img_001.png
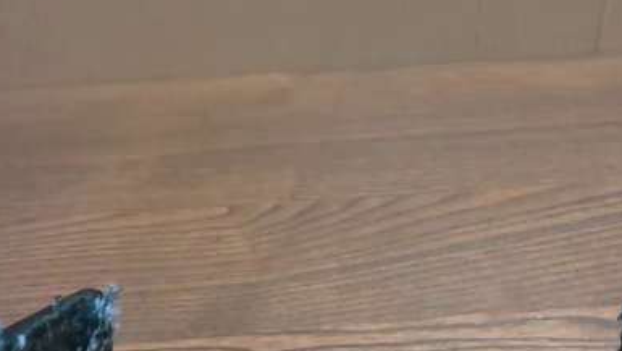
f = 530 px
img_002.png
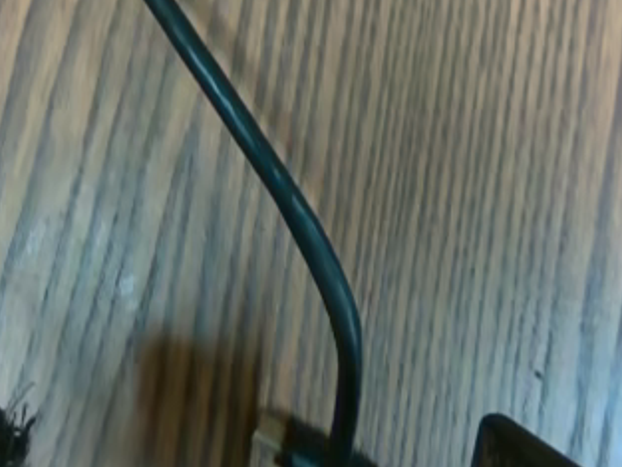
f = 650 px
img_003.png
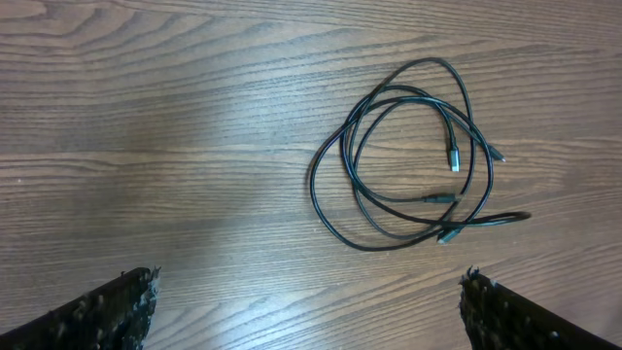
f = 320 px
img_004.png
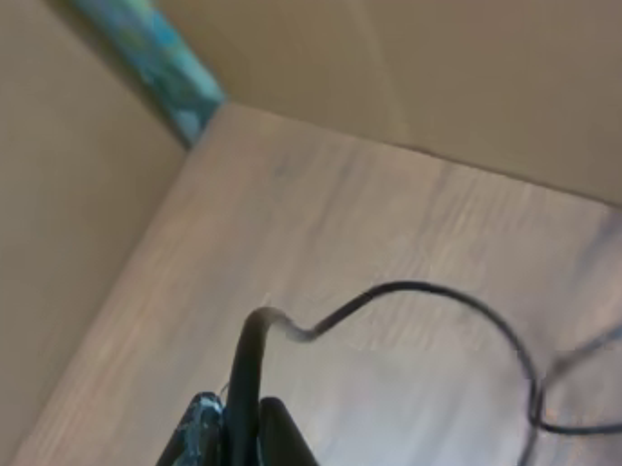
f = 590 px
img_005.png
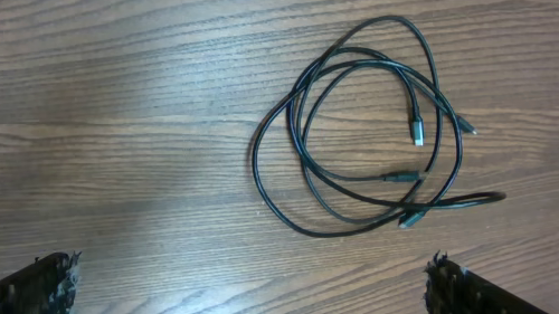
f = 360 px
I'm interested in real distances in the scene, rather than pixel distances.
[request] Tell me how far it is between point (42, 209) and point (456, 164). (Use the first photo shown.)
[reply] 12.9 inches
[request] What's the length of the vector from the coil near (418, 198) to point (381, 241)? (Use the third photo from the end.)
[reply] 2.6 inches
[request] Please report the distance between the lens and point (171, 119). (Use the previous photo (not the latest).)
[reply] 22.5 inches
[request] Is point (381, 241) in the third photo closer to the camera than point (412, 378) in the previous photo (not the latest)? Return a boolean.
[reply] true
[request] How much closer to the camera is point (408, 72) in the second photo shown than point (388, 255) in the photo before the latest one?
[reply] 13.5 inches
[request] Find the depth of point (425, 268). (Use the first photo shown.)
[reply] 13.1 inches
